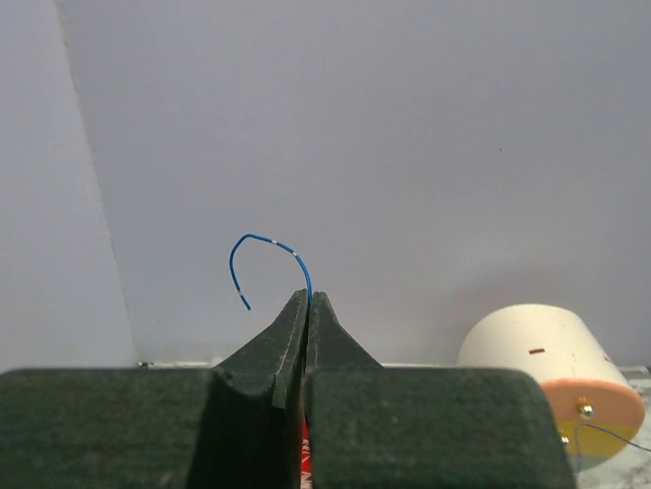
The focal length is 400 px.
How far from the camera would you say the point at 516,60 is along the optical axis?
528 mm

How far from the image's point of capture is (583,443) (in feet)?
2.014

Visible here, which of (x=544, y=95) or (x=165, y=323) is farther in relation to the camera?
(x=165, y=323)

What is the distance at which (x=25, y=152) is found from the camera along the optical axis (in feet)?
1.308

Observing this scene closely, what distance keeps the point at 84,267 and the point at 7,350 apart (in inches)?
6.85

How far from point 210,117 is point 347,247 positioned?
0.964 feet

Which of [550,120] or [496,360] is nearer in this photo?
[550,120]

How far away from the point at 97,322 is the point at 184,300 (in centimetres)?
15.5

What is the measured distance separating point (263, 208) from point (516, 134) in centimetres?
39.5

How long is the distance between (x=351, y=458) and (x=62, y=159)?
1.840 ft

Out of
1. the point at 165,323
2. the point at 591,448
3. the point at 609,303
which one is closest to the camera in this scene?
the point at 591,448

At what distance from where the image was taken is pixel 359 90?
1.749 feet

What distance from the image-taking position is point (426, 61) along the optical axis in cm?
52.0

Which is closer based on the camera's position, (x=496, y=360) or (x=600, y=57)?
(x=600, y=57)

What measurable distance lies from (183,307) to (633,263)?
853mm

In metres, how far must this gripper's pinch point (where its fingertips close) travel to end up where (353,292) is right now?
0.593

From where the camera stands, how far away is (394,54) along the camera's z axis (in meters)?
0.512

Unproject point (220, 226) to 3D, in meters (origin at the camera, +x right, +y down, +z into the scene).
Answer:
(-0.172, -0.036, 0.633)

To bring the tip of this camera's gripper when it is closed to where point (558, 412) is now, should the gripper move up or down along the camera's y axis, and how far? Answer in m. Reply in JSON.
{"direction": "down", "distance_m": 0.219}

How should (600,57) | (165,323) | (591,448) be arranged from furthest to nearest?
(165,323), (591,448), (600,57)

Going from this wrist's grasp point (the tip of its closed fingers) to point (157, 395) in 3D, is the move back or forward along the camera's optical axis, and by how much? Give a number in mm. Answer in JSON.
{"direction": "back", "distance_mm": 117}

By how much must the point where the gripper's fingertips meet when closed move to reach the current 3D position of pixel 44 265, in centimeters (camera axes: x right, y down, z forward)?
(-30.9, -0.1, 28.8)

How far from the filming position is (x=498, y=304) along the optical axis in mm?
788

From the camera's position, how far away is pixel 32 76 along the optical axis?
40.9 centimetres

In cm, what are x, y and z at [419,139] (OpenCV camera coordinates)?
(13.2, -16.0, 57.9)

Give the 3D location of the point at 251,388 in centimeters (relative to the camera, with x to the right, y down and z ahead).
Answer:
(-1.2, 2.2, 6.2)

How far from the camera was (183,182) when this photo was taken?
23.04 inches
